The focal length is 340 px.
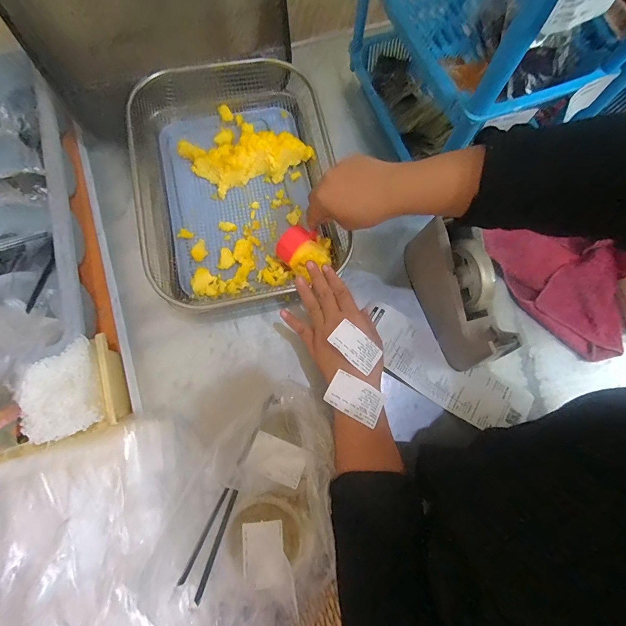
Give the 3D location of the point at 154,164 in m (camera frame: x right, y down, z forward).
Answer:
(-0.243, -0.228, 0.527)

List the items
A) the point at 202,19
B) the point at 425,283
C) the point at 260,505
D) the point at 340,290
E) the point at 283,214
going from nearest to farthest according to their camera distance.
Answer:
the point at 260,505
the point at 340,290
the point at 425,283
the point at 283,214
the point at 202,19

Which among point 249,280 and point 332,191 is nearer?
point 332,191

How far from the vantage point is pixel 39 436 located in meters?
0.390

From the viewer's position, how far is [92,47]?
614 mm

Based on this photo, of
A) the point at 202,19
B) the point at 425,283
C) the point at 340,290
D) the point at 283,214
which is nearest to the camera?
the point at 340,290

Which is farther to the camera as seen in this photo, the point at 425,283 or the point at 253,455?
the point at 425,283

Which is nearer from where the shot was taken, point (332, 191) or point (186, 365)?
point (332, 191)

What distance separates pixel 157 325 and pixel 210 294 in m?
0.099

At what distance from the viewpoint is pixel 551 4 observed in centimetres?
26.2

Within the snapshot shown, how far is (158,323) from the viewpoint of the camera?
505mm

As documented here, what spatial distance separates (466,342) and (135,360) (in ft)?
1.503

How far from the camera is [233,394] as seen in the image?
475 mm

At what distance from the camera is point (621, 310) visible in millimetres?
502

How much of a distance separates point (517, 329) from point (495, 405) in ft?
0.385

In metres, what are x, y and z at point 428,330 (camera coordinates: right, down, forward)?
(0.169, 0.026, 0.502)

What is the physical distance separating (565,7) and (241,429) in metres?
0.523

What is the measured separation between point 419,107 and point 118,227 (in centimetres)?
51.3

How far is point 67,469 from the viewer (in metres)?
0.426

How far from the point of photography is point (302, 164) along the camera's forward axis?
55.0 cm

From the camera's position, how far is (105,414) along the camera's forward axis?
40.5 cm

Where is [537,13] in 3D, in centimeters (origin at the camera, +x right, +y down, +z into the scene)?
(18.0, -24.1, 27.6)

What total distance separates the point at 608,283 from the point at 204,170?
62.8cm
